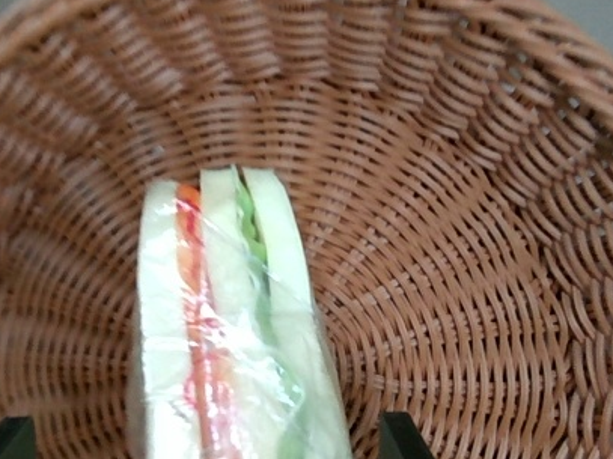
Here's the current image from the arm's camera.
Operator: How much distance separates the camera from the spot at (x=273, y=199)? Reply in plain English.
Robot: Measured from the camera, the spot at (x=273, y=199) is 0.188 m away.
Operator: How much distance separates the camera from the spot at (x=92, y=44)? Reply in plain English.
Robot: Measured from the camera, the spot at (x=92, y=44) is 0.191 m away.
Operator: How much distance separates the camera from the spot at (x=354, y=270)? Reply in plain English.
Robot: Measured from the camera, the spot at (x=354, y=270) is 0.226 m away.
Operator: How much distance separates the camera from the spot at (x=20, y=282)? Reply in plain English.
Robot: Measured from the camera, the spot at (x=20, y=282) is 0.220 m away.
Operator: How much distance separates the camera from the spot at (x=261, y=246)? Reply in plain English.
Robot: Measured from the camera, the spot at (x=261, y=246) is 0.175 m away.
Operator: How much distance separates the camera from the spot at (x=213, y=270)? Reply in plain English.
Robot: Measured from the camera, the spot at (x=213, y=270) is 0.167 m away.
